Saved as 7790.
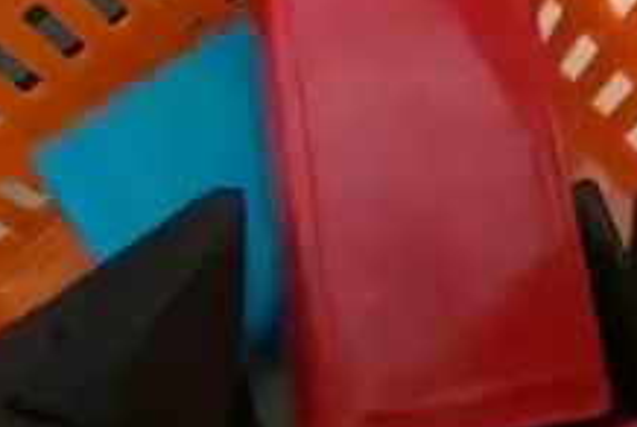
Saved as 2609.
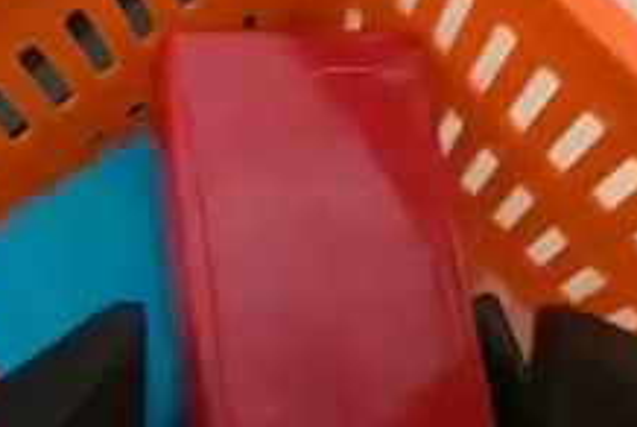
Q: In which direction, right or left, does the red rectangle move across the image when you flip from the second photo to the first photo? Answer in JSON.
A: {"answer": "right"}
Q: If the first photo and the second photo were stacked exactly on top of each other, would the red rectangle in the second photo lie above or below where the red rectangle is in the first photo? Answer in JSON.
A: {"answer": "below"}
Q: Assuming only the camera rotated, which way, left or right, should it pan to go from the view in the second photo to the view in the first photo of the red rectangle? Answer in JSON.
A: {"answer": "left"}
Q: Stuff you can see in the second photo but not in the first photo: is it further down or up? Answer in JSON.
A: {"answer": "up"}
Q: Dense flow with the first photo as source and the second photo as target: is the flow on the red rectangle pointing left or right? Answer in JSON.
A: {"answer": "left"}
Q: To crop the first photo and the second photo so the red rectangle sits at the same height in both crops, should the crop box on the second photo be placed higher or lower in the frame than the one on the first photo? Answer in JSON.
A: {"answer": "lower"}
